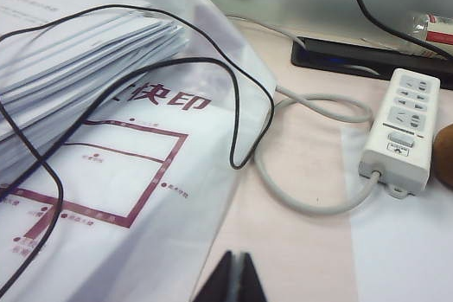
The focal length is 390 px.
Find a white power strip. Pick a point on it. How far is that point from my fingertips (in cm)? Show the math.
Where the fingertips would meet: at (237, 259), depth ≈ 9.5 cm
White power strip: at (398, 150), depth ≈ 34.1 cm
Forward = object depth − fingertip depth = 34.1 − 9.5 = 24.6 cm
Right of the fingertips ≈ 11.6 cm
Down from the fingertips ≈ 0.4 cm
Straight-line distance = √(forward² + right² + down²) = √(24.6² + 11.6² + 0.4²) = 27.2 cm
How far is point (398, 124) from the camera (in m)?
0.38
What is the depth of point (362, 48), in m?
0.61
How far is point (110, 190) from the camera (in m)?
0.27
